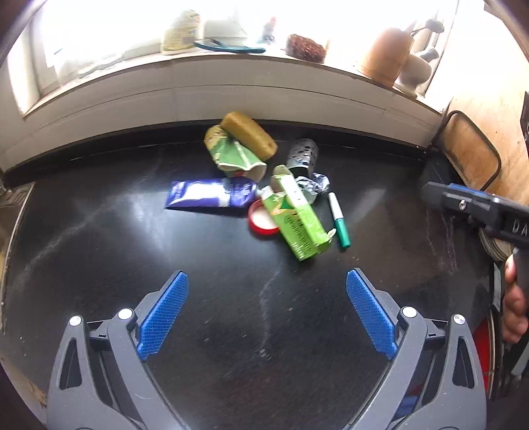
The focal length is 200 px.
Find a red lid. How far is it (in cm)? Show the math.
Pixel: (261, 221)
Opposite edges: (250, 206), (269, 236)
Apparent span = sqrt((269 - 250)**2 + (236 - 206)**2) = 36 px
Real span ~ 4.9 cm
Depth = focal length * real span / apparent span = 200 * 4.9 / 36 = 27.2 cm
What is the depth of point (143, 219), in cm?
26.4
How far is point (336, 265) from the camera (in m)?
0.27
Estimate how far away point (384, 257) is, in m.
0.28
